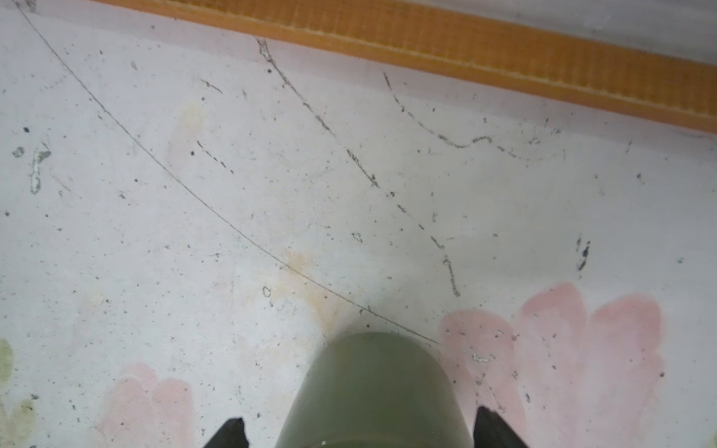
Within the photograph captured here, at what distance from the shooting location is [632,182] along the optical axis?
0.495 feet

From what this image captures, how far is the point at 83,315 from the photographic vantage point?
0.572 feet

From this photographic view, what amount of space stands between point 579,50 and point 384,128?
0.076 metres

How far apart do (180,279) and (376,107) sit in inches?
4.81

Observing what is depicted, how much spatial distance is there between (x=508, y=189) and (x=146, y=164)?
0.168 m

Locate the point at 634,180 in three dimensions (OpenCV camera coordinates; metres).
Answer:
(0.120, -0.017, 0.151)

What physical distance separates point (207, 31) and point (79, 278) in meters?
0.130

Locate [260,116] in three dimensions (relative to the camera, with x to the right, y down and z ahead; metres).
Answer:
(-0.045, -0.045, 0.159)

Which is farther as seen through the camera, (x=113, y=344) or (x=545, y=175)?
(x=113, y=344)

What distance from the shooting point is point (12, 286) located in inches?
6.91

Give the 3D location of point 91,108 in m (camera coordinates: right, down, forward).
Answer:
(-0.125, -0.050, 0.163)

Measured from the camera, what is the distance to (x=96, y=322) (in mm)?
174

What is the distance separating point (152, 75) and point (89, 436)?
0.592 ft

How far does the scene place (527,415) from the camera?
0.164 meters

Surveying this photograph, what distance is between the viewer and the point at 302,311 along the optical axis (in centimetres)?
16.6

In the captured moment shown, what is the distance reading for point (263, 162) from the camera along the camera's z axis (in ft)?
0.526

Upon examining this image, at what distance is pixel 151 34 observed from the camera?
15.8 cm

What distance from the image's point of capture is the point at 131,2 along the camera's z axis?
5.33 inches

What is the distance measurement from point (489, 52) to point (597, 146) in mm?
67
